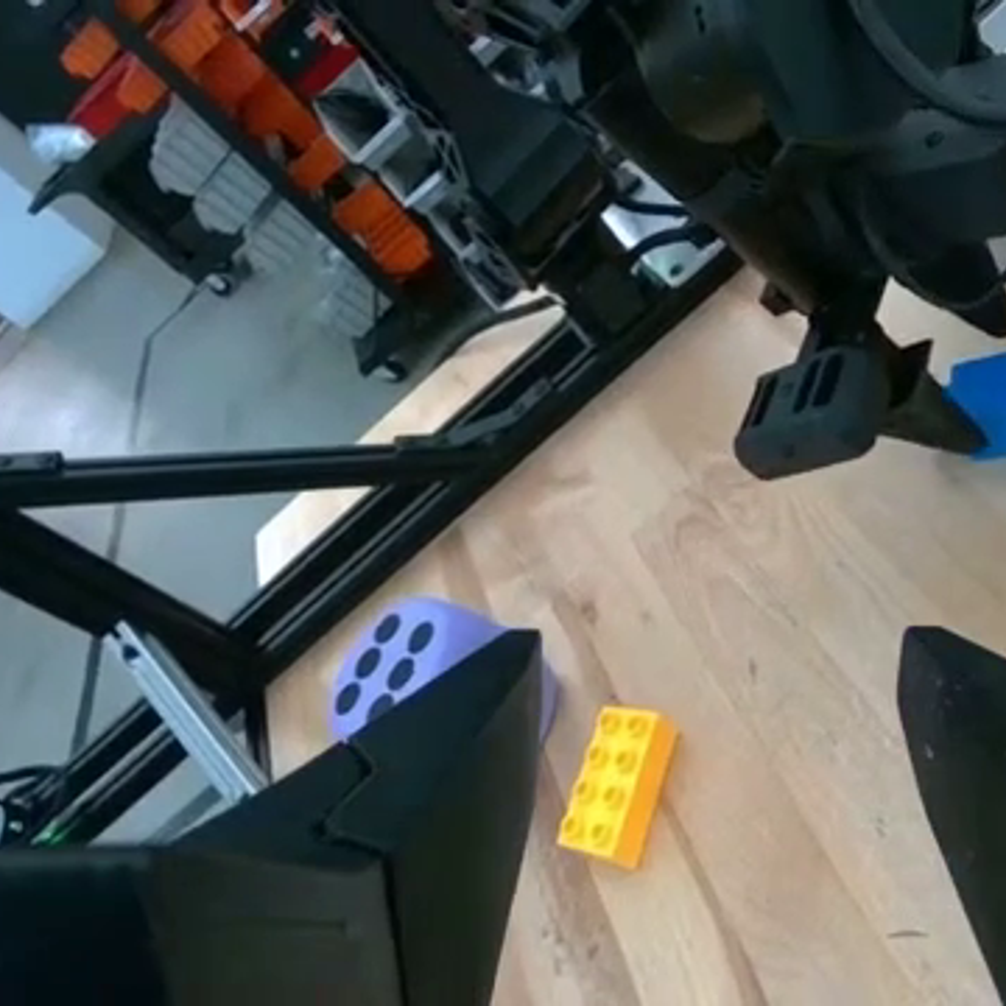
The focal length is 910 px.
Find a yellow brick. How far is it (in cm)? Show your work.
Position in the image: (613, 800)
Edge pixels: (596, 856), (640, 711)
Size in the image = √((640 - 596)² + (856 - 711)²) = 152 px
Physical size ≈ 6.3 cm
Distance = focal length · physical size / size in the image = 910 · 6.3 / 152 = 37.7 cm
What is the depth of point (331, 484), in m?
0.563
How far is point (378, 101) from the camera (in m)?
1.943
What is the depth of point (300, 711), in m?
0.588
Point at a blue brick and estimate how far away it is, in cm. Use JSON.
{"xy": [1004, 387], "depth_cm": 37.3}
